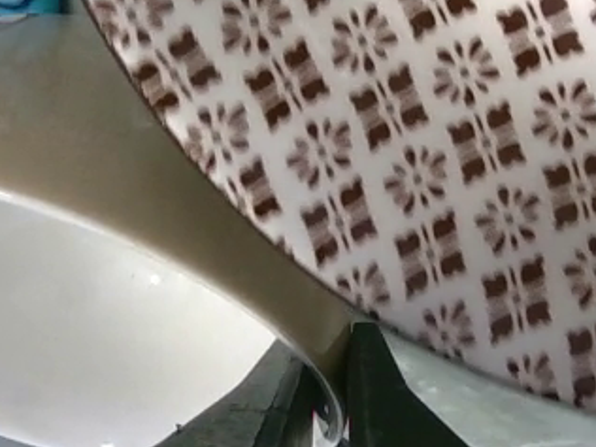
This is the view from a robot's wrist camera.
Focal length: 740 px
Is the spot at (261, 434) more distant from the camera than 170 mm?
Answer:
no
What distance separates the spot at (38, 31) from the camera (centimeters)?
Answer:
13 cm, roughly.
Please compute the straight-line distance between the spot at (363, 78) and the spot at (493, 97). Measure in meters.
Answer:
Straight line: 0.02 m.
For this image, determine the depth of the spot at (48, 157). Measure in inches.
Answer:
4 in, roughly.
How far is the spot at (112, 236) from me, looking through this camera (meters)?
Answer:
About 0.10 m from the camera.
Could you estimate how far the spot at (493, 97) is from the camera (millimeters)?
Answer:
Its depth is about 100 mm.
